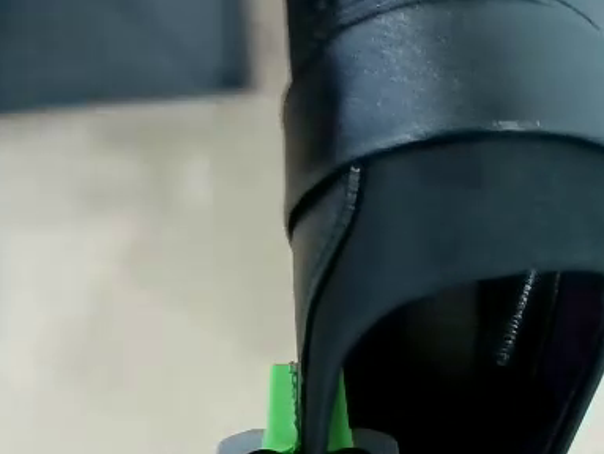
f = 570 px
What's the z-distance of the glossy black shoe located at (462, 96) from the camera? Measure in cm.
8.1 centimeters

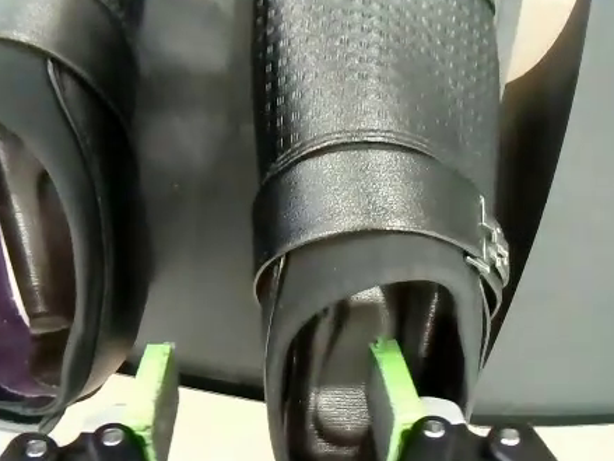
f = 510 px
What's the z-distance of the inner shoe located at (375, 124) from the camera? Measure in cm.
12.7 centimeters

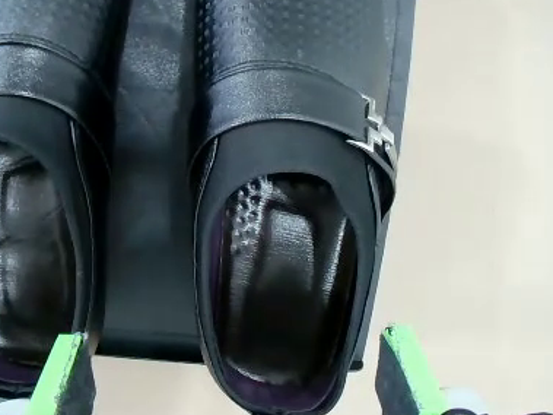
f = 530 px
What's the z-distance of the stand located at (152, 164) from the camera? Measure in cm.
25.4 centimeters

